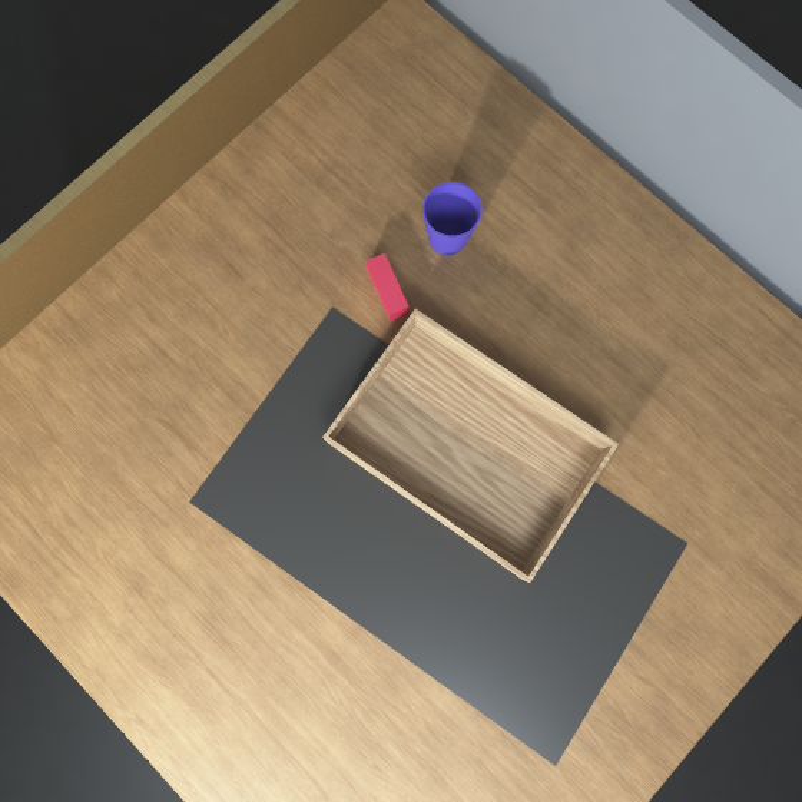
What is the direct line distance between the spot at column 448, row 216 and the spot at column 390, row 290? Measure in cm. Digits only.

15.4

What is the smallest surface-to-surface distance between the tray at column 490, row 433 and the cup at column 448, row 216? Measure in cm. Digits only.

10.5

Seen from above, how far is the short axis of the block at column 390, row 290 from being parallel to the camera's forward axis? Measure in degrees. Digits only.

67

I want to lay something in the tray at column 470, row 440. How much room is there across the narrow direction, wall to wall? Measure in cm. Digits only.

21.0

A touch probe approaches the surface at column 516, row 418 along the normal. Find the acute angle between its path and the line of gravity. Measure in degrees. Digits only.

0

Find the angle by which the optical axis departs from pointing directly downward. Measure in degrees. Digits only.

10

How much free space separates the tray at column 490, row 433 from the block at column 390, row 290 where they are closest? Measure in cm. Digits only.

1.5

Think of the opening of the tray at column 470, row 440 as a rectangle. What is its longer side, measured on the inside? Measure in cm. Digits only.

32.3

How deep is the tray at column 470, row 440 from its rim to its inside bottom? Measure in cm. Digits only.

5.5

